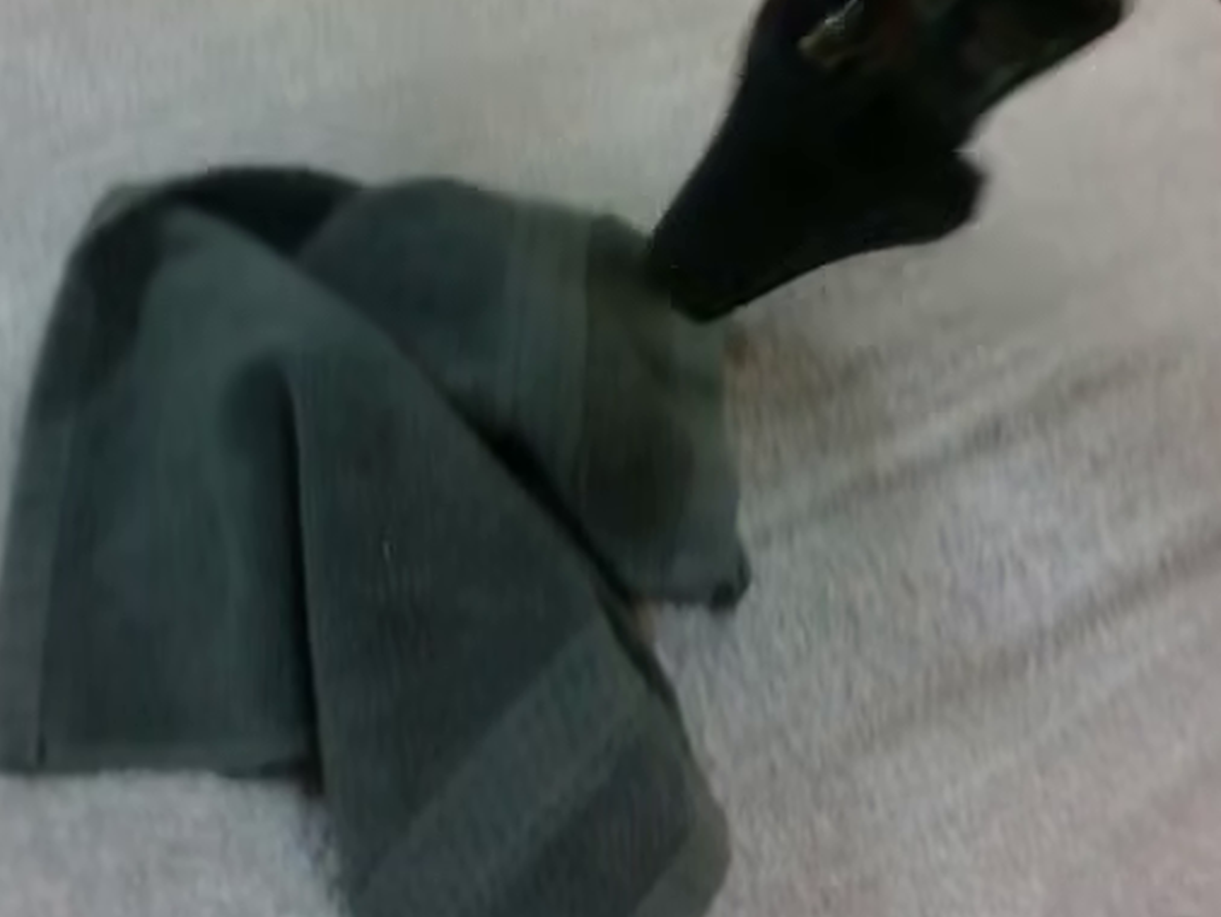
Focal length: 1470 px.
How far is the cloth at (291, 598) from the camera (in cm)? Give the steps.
Actual size ≈ 16.9 cm
Edge pixels: (3, 579), (631, 622)
Size in the image = √((631 - 3)² + (622 - 579)²) = 629 px
Depth = focal length · actual size / size in the image = 1470 · 16.9 / 629 = 39.5 cm
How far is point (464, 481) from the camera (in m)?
0.389
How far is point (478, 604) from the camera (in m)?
0.378
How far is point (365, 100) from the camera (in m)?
0.540
